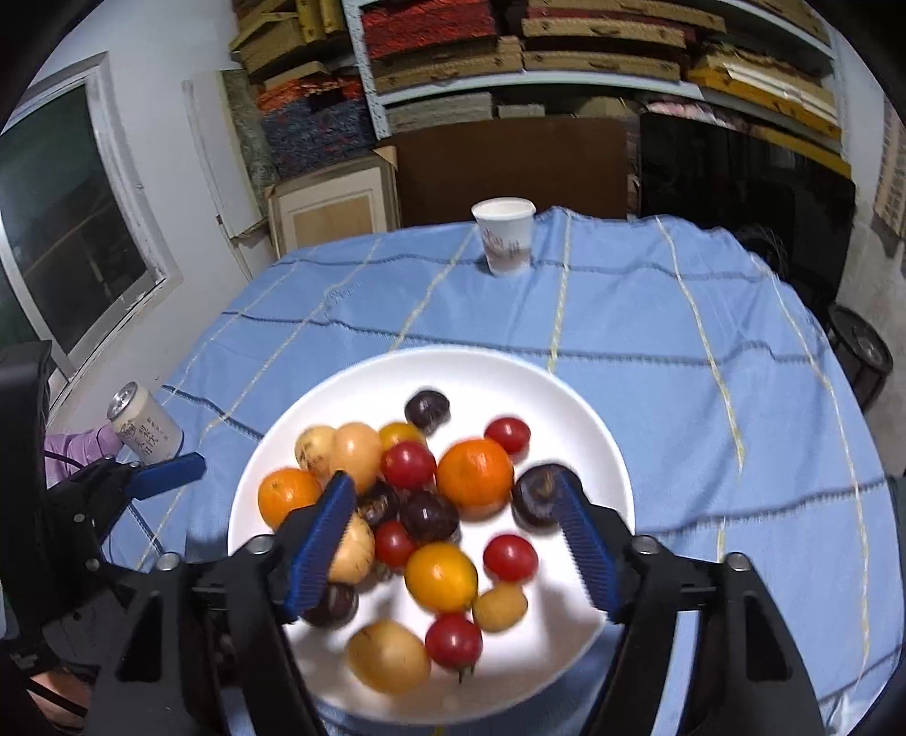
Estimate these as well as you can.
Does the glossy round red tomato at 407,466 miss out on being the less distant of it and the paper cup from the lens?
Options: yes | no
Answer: no
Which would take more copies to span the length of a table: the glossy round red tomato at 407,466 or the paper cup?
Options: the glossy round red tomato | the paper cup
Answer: the glossy round red tomato
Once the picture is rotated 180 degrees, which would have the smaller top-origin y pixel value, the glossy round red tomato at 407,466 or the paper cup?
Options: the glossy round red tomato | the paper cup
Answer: the glossy round red tomato
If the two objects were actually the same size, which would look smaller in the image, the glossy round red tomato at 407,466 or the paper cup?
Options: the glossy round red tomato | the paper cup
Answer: the paper cup
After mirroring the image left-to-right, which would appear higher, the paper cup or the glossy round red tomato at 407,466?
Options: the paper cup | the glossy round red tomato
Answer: the paper cup
